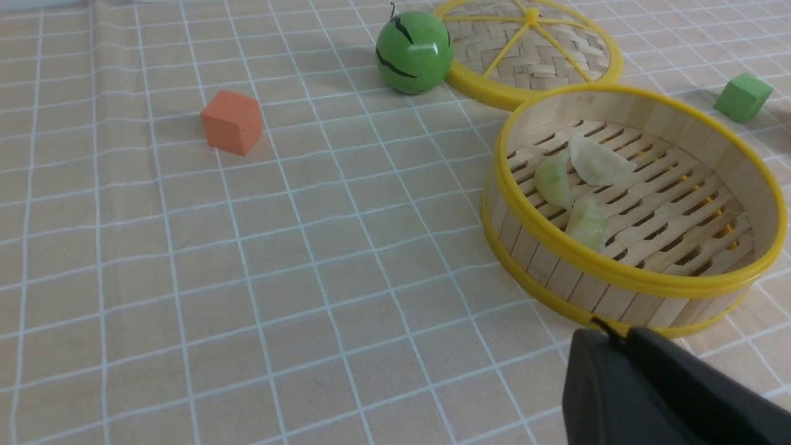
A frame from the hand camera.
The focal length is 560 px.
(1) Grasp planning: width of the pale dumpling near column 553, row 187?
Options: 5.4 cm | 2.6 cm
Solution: 2.6 cm
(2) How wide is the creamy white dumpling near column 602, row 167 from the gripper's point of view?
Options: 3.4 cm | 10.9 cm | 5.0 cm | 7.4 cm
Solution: 3.4 cm
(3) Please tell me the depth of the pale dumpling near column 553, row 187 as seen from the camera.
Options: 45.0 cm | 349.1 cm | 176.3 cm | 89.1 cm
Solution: 45.0 cm
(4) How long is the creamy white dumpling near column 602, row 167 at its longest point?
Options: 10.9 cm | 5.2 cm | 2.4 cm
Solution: 5.2 cm
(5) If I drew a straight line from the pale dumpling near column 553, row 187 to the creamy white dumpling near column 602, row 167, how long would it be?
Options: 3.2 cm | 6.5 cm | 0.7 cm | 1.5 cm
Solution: 6.5 cm
